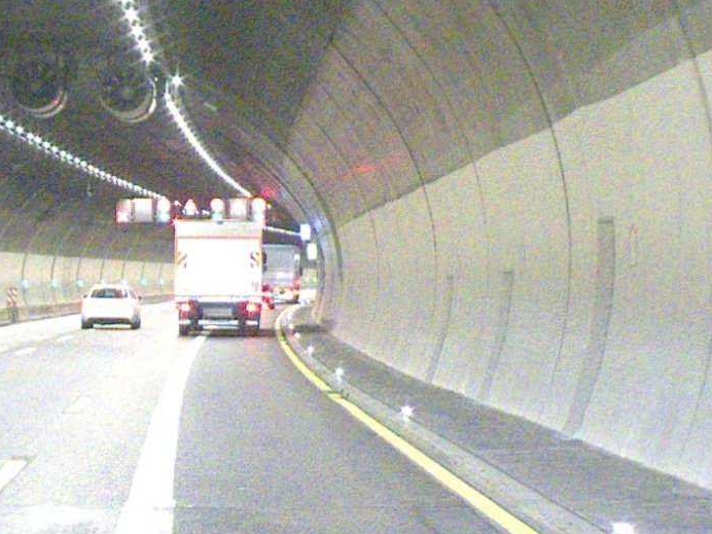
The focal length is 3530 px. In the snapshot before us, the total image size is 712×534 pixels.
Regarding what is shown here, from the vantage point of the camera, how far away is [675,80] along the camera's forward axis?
2767cm

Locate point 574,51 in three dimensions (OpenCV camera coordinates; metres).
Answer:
(2.05, -2.01, 33.34)

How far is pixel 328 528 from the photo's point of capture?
21.7 m

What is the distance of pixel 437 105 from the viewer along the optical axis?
51199 mm

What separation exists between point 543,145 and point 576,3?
301 inches

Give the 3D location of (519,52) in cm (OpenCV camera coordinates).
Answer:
(174, -226, 3769)

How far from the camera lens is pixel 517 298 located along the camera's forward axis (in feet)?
145

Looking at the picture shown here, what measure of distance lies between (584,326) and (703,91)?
9641 millimetres

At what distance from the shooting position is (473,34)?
40.5 m

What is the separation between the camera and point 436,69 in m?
47.0

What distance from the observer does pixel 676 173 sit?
28879 millimetres

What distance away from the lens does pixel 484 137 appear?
46.4 metres

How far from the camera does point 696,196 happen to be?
27.8 metres

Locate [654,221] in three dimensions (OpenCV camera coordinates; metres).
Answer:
(2.58, -0.39, 30.49)

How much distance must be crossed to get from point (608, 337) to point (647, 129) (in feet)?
13.1
